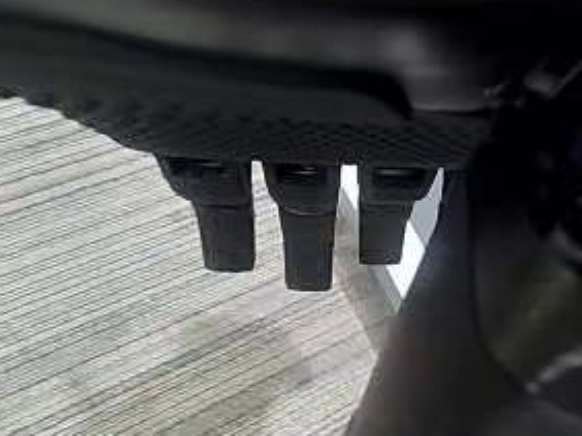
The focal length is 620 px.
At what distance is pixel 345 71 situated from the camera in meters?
0.06

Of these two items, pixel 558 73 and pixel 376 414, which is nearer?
pixel 558 73

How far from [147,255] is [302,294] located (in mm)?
141

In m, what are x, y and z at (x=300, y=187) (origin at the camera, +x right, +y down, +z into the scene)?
(0.002, -0.006, 0.123)

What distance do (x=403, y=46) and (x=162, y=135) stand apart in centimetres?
3.4

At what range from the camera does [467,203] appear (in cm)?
7.5

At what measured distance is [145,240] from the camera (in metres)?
0.58

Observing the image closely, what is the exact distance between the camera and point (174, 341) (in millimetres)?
557

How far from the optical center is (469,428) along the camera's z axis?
0.07 m

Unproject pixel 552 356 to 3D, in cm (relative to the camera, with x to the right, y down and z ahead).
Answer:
(2.9, 1.5, 6.6)

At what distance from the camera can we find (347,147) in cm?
8.1

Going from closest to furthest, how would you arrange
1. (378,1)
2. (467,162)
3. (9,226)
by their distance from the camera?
(378,1)
(467,162)
(9,226)

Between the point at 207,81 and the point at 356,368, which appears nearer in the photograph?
the point at 207,81

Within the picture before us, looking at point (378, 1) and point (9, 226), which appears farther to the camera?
point (9, 226)

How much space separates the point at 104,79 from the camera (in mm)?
65

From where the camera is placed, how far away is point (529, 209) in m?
0.07

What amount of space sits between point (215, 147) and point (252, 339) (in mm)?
496

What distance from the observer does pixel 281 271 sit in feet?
1.93

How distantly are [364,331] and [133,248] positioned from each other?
222mm

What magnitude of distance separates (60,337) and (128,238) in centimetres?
10.0

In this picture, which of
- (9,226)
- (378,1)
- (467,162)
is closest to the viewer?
(378,1)

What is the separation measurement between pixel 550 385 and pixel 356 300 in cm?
53.4

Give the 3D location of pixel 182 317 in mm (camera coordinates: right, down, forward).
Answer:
(-94, 88, 563)
